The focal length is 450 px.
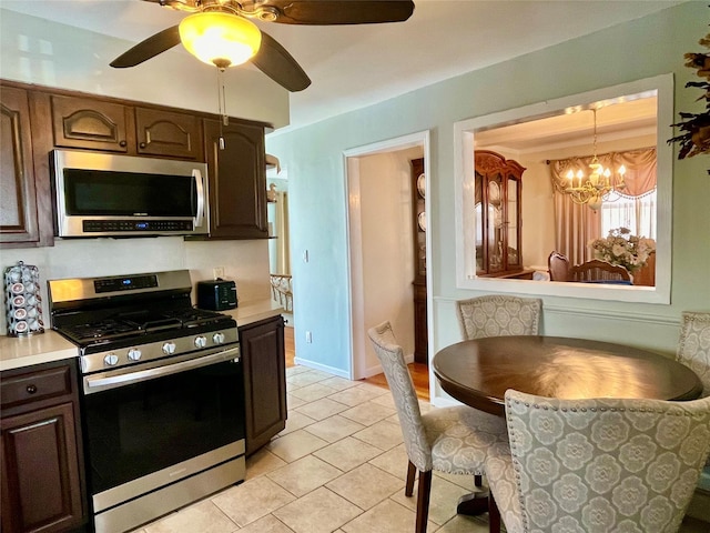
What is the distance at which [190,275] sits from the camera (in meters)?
3.01

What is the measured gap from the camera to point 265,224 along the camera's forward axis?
10.6ft

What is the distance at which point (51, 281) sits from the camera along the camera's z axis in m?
2.46

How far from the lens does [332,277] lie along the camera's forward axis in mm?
4430

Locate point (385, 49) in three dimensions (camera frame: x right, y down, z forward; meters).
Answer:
(0.19, -1.33, 2.73)

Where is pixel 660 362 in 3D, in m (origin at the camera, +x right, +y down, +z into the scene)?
(1.39, 0.44, 2.02)

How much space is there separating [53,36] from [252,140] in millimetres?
1207

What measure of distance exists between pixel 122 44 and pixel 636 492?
3.13m

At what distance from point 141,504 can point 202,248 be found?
5.19 feet

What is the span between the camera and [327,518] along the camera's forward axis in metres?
2.26

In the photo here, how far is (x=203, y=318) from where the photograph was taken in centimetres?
254

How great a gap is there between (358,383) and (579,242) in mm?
3866

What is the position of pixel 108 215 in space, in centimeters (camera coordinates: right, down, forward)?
(-134, -27, 241)

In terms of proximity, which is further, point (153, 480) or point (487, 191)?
point (487, 191)

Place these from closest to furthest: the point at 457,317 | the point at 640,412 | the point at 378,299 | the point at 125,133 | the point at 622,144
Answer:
the point at 640,412, the point at 125,133, the point at 457,317, the point at 378,299, the point at 622,144

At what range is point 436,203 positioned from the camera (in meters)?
3.46

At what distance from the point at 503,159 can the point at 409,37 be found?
3.02 metres

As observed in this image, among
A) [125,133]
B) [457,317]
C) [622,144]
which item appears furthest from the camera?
[622,144]

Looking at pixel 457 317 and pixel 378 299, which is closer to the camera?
pixel 457 317

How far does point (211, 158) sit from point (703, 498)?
335 centimetres

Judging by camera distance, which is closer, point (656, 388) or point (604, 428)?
point (604, 428)

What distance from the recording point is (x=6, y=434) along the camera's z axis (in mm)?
1862

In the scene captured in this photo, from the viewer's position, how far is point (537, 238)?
640 centimetres
